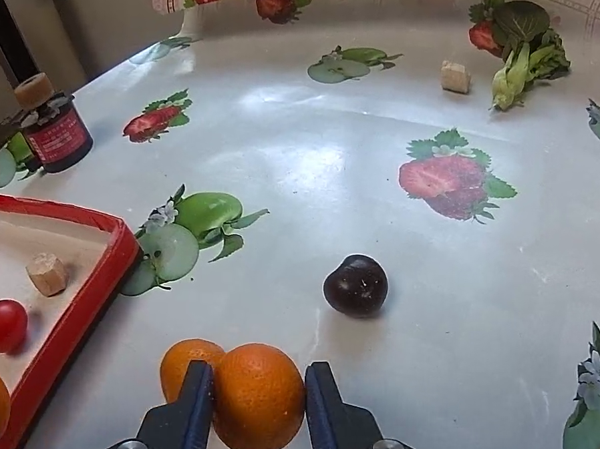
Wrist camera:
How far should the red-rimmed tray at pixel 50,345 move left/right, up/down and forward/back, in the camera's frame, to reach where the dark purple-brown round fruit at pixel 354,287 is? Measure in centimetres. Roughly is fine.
Right 14 cm; up 3 cm; back 1 cm
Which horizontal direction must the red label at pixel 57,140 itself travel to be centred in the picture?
Right
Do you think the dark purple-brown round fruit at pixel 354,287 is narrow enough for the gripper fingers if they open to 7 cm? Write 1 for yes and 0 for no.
1
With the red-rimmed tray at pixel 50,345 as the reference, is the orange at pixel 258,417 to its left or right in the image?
Right
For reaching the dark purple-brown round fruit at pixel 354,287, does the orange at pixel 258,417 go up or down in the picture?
Up
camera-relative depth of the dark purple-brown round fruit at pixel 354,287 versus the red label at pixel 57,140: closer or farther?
Closer
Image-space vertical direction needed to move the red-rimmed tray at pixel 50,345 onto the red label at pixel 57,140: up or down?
Up
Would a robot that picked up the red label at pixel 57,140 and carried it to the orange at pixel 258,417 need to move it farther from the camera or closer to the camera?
Closer
